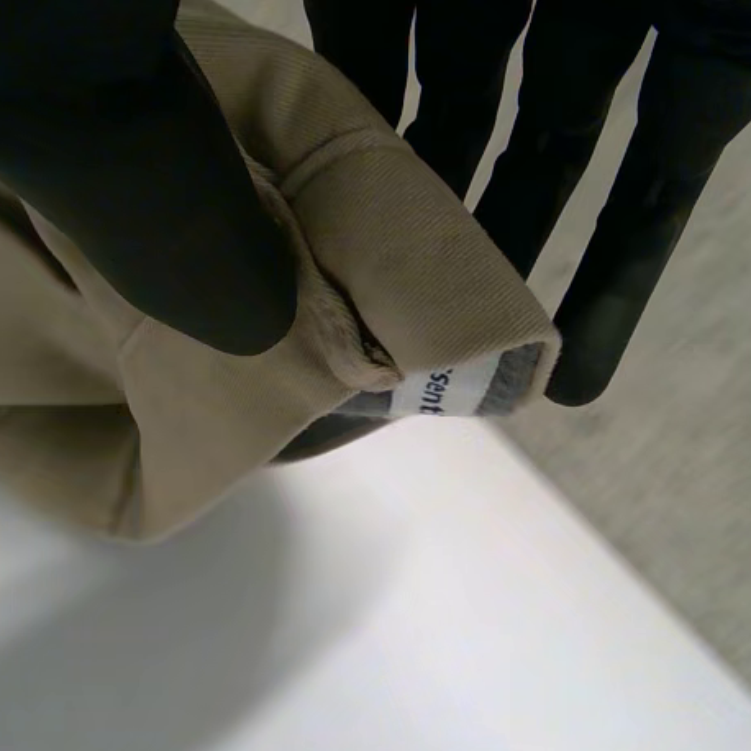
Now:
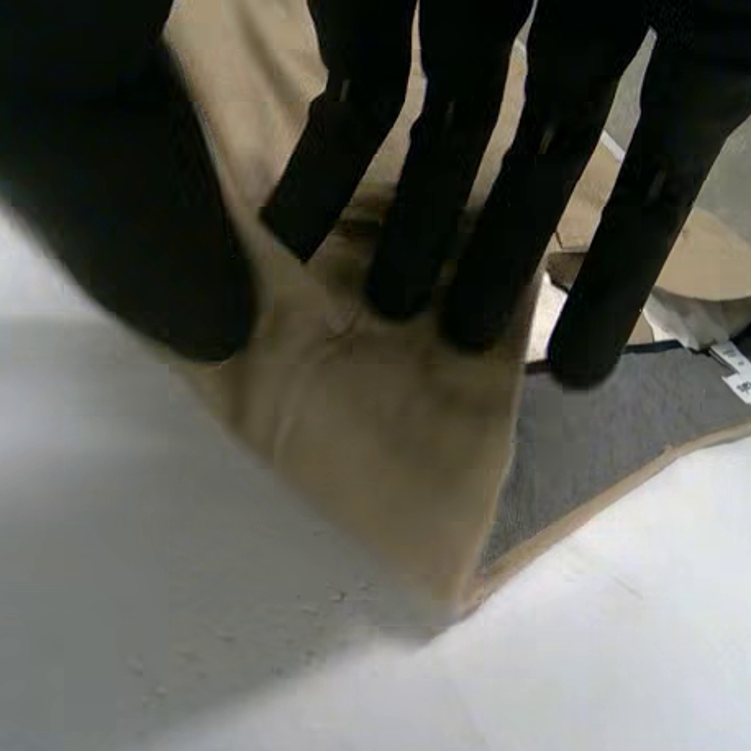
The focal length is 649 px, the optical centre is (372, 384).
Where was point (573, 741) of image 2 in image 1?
out of view
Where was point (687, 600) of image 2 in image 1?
out of view
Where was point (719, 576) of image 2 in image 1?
out of view
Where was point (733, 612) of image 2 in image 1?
out of view
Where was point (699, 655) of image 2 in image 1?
out of view
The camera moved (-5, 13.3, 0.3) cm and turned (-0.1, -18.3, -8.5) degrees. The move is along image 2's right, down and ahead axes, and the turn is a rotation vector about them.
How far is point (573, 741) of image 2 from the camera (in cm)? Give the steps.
Same point in image 1: out of view, so can't triangulate
Depth ≈ 13.9 cm
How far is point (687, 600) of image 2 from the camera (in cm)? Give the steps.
Same point in image 1: out of view, so can't triangulate
Depth ≈ 18.8 cm
